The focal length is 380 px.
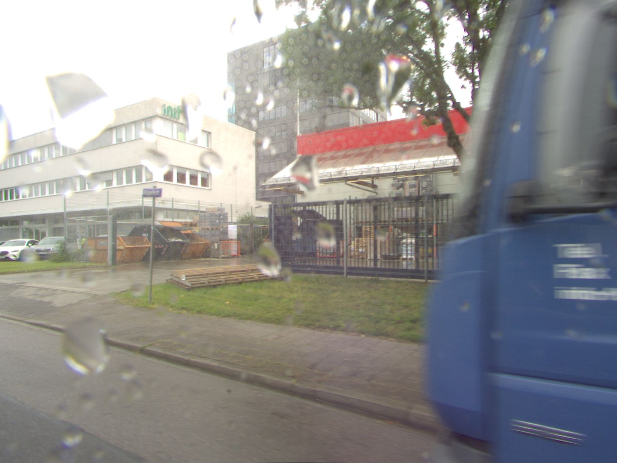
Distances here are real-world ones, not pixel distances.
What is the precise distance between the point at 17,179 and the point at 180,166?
24676mm

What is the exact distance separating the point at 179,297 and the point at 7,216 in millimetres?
43888

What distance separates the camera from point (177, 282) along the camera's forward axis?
10811mm

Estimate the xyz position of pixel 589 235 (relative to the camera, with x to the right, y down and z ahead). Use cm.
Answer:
(80, 1, 109)

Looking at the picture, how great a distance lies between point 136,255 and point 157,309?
14160 millimetres

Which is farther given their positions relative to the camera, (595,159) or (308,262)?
(308,262)

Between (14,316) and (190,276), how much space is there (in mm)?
4158

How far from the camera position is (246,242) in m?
34.6

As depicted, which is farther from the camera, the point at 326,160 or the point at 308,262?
the point at 326,160

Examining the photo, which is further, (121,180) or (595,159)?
(121,180)

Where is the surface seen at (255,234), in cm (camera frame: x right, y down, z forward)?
(-502, 31, 3572)

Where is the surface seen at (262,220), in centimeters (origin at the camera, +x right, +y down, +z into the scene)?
(-452, -104, 3711)

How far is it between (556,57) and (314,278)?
10.6m

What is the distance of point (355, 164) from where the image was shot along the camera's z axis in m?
27.6

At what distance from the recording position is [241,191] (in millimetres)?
39241

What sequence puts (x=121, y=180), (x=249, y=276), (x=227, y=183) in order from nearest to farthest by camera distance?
(x=249, y=276) → (x=121, y=180) → (x=227, y=183)

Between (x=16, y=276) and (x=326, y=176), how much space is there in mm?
16087

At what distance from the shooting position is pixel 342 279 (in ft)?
37.3

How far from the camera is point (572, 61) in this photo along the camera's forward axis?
50.0 inches

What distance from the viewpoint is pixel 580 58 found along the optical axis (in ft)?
4.16

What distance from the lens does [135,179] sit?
32.3m

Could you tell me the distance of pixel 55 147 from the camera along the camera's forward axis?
39.1 meters

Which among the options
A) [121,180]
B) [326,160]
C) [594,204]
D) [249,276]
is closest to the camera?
[594,204]
